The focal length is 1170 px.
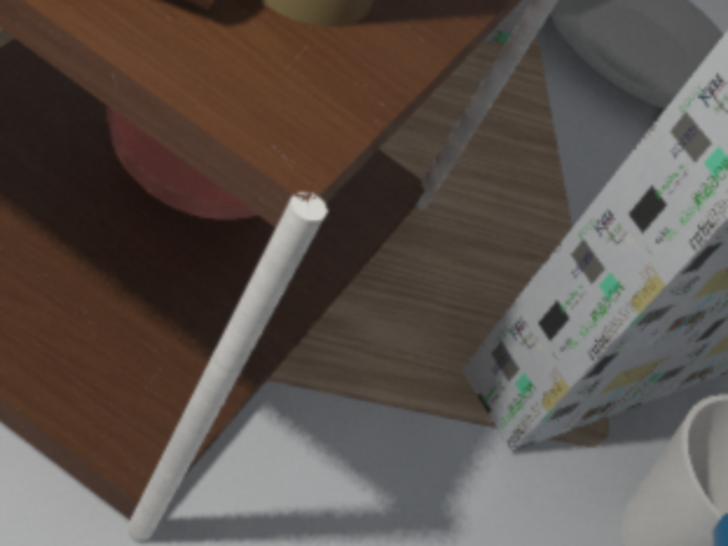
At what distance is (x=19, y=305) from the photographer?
532 mm

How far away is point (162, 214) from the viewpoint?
599mm

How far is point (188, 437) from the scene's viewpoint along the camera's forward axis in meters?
0.439

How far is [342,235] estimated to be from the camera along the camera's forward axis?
63.9 centimetres

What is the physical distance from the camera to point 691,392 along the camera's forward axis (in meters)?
0.696

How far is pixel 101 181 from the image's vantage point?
1.959ft

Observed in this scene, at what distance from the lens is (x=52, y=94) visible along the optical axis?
0.622m

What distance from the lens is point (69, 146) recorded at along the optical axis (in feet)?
1.980
